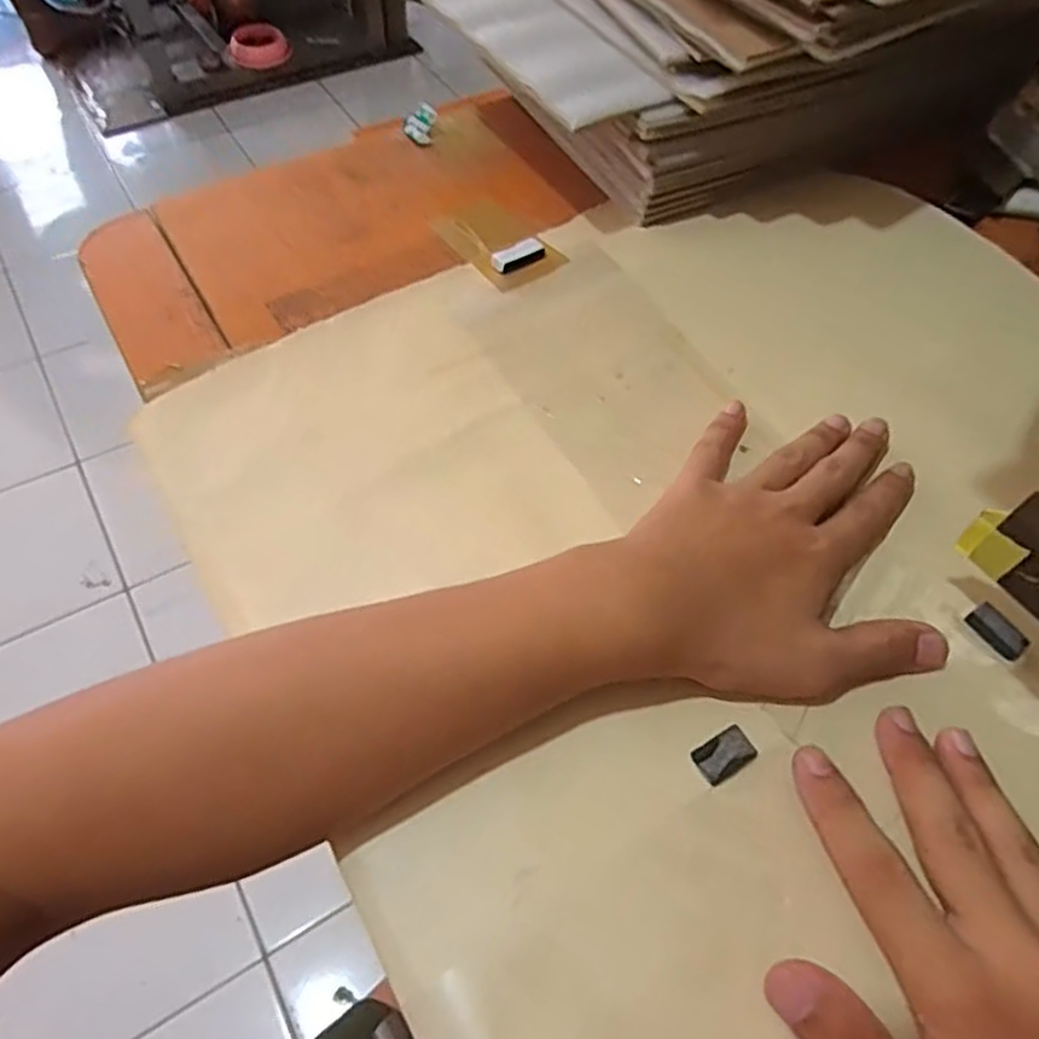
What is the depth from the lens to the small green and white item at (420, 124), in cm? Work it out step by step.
Opposite edges: (423, 102), (423, 147)
Real size across the view ≈ 3.1 cm
Apparent size = 147 - 102 = 45 px
Focal length ≈ 750 px
Distance from the camera = focal length · real size / apparent size = 750 · 3.1 / 45 = 51.7 cm
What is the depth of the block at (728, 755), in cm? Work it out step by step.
Opposite edges: (699, 773), (749, 739)
Real size across the view ≈ 2.3 cm
Apparent size = √((749 - 699)² + (773 - 739)²) = 60 px
Distance from the camera = focal length · real size / apparent size = 750 · 2.3 / 60 = 28.7 cm
